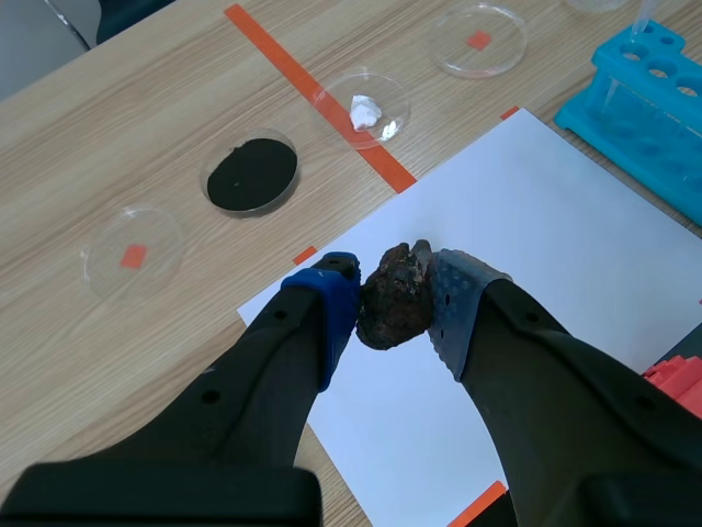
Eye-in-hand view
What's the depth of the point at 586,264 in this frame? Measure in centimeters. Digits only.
30.9
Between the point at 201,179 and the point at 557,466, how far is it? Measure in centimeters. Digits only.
37.7
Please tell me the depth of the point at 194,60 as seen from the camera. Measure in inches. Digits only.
18.1
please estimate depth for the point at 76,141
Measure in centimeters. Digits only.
43.5
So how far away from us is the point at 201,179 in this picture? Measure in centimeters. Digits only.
39.1
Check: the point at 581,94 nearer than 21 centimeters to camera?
no
